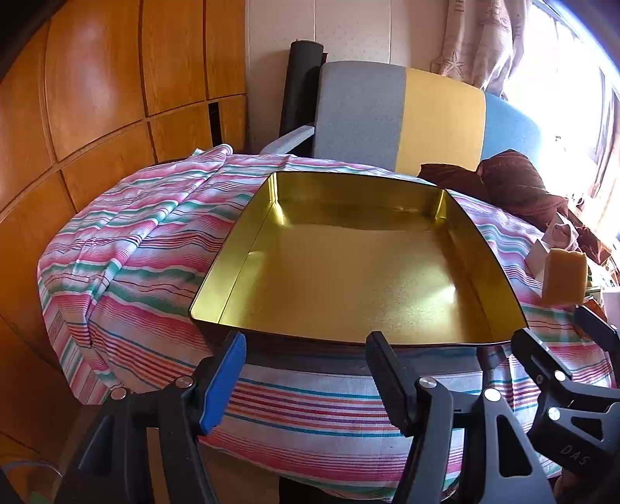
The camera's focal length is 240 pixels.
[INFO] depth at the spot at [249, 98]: 1128 millimetres
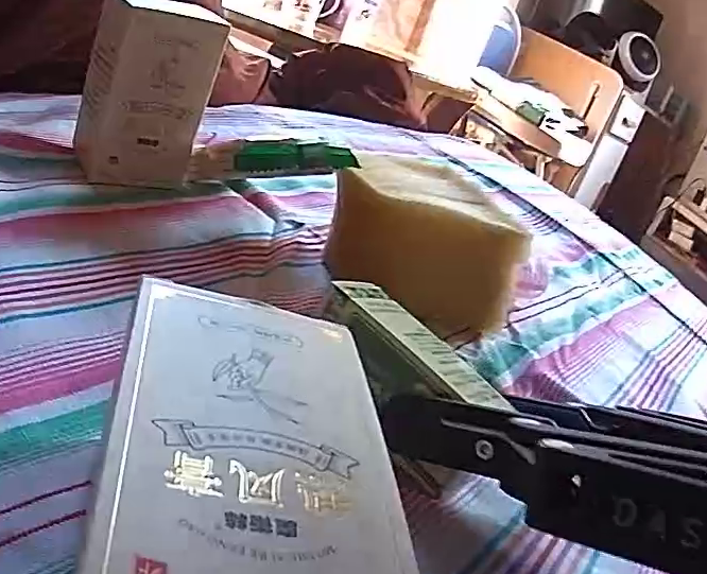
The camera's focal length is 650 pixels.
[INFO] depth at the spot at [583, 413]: 203 millimetres
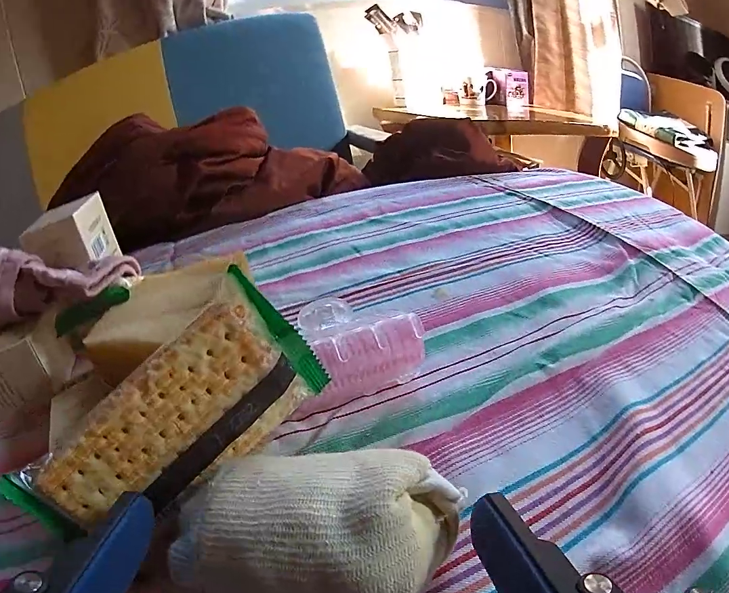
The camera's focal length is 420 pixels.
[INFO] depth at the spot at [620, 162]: 1345 millimetres
